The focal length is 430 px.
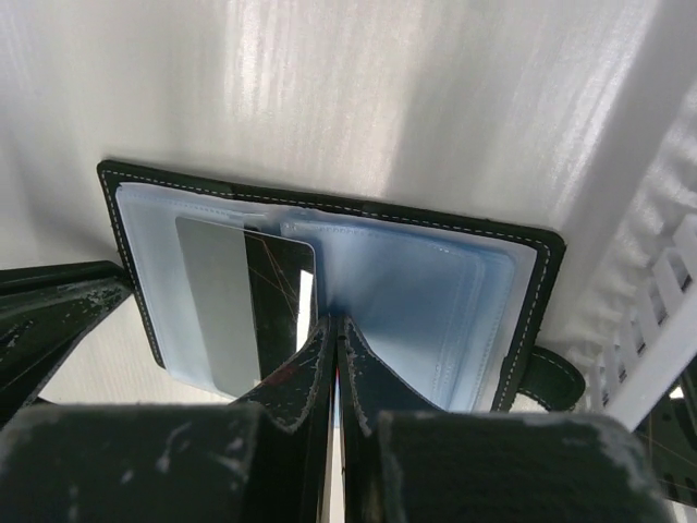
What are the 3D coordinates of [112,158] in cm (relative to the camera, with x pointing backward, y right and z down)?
(-15.2, -8.5, -3.8)

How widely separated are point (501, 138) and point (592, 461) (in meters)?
0.092

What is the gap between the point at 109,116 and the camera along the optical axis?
14.3 cm

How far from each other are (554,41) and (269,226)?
0.299 ft

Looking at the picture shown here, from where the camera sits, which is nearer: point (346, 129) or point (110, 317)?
point (346, 129)

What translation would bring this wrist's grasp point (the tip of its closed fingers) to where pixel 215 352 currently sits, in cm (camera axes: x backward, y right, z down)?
(-2.9, -5.2, 1.6)

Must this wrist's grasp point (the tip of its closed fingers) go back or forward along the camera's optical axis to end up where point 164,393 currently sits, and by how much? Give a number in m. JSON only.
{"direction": "forward", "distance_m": 0.077}

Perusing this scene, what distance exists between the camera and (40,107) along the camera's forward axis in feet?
0.493

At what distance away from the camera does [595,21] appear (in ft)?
0.295

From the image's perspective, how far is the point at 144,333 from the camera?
20.3 centimetres

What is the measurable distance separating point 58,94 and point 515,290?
0.537ft

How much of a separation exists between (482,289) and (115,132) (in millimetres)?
132

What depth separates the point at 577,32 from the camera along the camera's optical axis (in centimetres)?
9.2

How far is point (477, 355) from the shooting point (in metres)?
0.140

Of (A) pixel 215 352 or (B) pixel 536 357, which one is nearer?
(B) pixel 536 357

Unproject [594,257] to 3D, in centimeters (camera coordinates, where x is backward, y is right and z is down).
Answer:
(-11.6, 6.7, -0.2)

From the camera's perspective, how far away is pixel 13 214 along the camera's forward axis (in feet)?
0.611

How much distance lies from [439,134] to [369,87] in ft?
0.072

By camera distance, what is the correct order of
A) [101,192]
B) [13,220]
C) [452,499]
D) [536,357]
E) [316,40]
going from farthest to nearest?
[13,220]
[101,192]
[536,357]
[316,40]
[452,499]

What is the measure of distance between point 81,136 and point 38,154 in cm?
2.6

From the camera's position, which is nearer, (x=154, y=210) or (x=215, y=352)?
(x=154, y=210)

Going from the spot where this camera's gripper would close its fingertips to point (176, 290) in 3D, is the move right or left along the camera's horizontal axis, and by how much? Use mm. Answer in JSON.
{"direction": "left", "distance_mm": 63}

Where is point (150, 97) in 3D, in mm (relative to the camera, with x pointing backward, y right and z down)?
(-134, -63, -53)

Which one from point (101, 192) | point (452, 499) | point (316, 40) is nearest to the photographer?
point (452, 499)

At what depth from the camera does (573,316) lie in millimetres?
127

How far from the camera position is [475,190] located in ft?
0.384

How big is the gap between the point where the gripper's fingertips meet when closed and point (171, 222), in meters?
0.068
